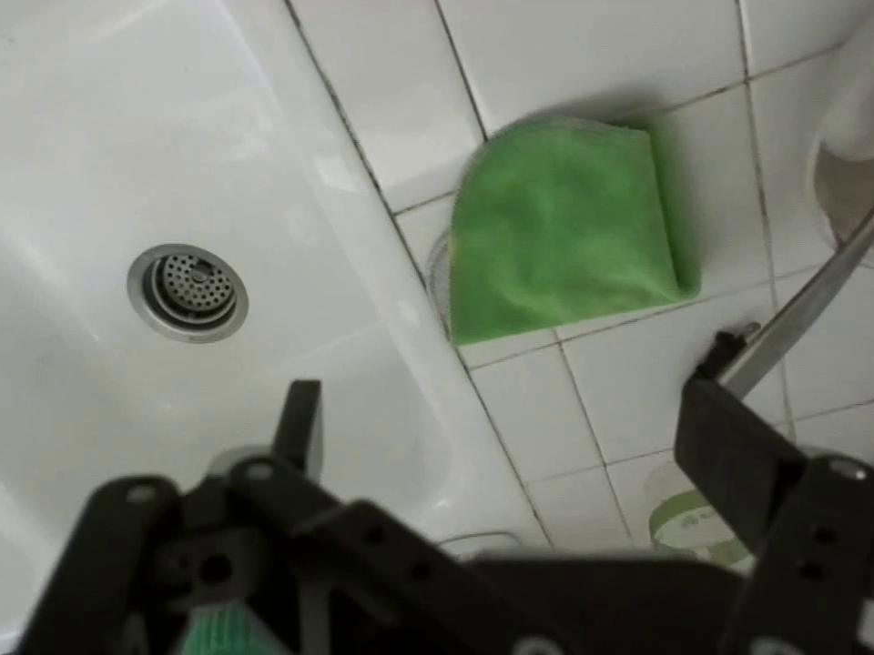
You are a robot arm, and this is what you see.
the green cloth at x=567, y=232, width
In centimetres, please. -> 11.0 cm
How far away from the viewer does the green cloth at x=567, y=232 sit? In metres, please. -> 0.313 m
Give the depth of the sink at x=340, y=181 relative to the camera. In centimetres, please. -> 32.5 cm
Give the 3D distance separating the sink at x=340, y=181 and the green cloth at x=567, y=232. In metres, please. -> 0.111 m
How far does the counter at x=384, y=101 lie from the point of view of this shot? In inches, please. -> 11.9 in
